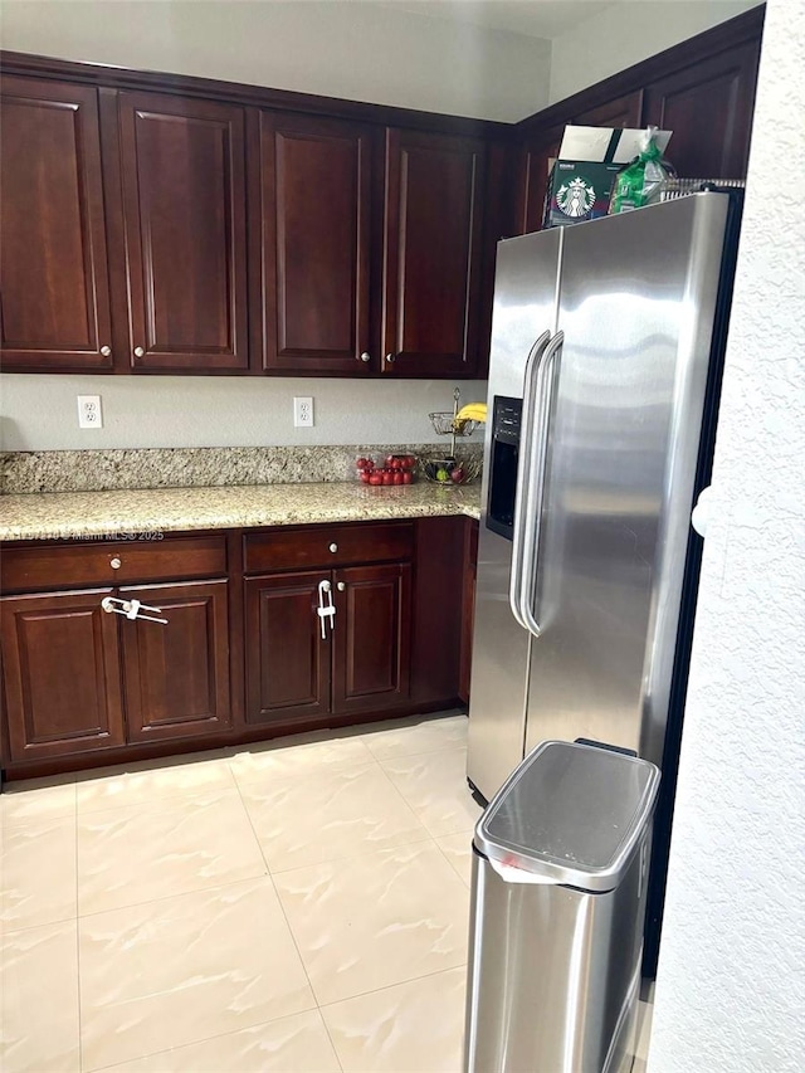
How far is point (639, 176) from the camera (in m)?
1.898
